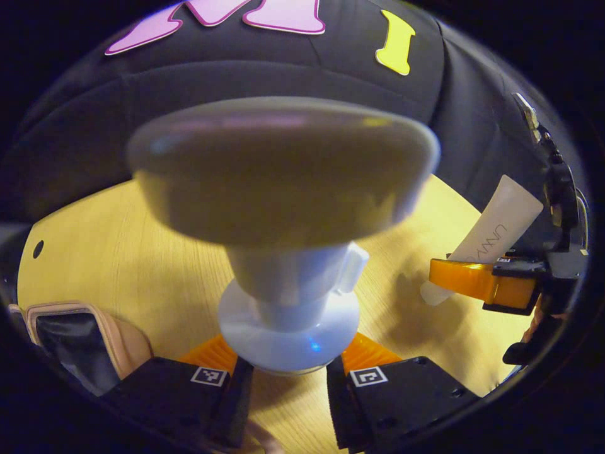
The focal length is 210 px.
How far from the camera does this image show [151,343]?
14.5 centimetres

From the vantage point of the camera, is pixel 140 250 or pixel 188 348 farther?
pixel 140 250

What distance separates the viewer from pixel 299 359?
0.224 ft

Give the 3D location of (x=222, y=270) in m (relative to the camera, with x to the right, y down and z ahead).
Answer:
(-0.098, 0.060, 0.234)

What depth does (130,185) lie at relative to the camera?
0.316 meters

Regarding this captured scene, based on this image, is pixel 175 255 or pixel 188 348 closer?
pixel 188 348

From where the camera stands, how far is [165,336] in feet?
0.520

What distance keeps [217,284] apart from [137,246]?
0.499 ft

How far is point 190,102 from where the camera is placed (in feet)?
0.778

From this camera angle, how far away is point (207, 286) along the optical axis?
0.215m

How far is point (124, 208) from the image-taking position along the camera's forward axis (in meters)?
0.273

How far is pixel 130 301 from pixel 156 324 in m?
0.055

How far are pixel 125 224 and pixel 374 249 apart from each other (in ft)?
1.340

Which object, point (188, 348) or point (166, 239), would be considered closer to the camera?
point (188, 348)

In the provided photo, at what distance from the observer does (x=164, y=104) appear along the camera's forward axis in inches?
8.19

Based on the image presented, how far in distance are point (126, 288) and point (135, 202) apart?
7.71 inches

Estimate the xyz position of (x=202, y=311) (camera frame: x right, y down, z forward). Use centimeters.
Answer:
(-11.2, 10.8, 19.2)

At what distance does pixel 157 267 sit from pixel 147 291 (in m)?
0.041

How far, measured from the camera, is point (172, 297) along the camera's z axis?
0.639 feet

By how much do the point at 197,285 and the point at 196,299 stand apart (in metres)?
0.020

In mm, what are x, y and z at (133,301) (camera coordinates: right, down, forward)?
(-215, 107, 176)
